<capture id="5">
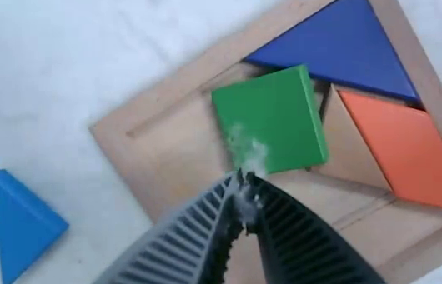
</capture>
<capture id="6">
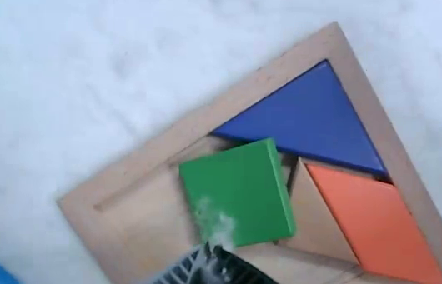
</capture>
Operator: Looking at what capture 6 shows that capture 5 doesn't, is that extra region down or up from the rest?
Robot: Up
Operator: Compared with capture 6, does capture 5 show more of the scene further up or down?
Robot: Down
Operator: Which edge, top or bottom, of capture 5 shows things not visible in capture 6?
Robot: Bottom
